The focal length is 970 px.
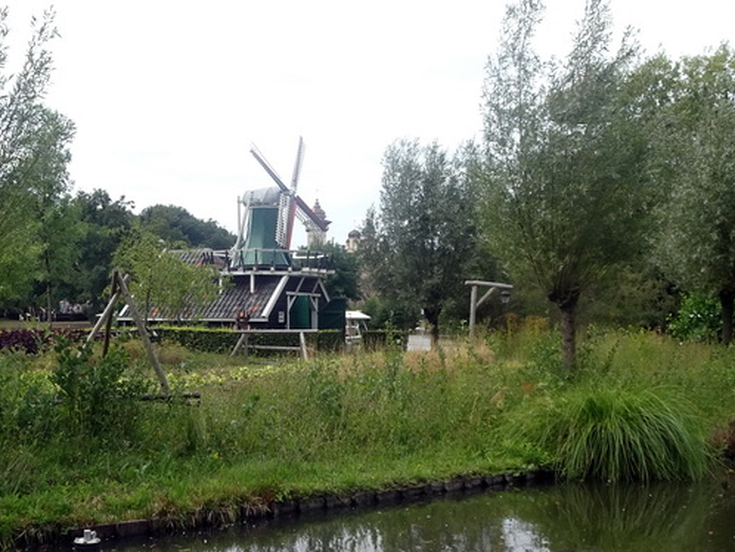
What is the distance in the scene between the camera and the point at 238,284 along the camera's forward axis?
3961 cm

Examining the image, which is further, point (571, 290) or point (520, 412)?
point (571, 290)

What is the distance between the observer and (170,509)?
7772 mm

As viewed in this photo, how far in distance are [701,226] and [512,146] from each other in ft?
18.7

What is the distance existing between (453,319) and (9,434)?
25.2m

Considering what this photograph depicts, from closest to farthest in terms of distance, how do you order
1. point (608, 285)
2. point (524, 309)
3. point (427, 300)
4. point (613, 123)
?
1. point (613, 123)
2. point (608, 285)
3. point (524, 309)
4. point (427, 300)

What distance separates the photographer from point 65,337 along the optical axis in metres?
9.78

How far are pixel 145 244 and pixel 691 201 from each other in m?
17.6

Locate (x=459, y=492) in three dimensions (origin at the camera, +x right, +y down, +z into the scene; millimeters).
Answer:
(930, 2232, 10132)

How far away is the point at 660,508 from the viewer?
9.76m

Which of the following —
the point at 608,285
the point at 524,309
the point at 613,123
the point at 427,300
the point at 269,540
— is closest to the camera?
the point at 269,540

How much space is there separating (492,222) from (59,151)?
24.6ft

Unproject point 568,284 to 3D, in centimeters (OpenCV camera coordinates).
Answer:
(301, 13, 1511)

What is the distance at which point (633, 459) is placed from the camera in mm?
11219

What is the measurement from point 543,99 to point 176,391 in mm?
7991

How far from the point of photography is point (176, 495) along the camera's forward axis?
26.1 ft

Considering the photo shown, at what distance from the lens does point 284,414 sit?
1074cm

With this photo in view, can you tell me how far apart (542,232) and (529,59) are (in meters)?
2.78

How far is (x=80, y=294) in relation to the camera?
2057 inches

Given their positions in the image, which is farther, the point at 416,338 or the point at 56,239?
the point at 56,239

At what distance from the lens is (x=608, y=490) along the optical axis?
10.7 metres

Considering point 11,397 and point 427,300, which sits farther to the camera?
point 427,300

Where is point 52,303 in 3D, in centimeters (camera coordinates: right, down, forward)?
(-1751, 153, 5209)
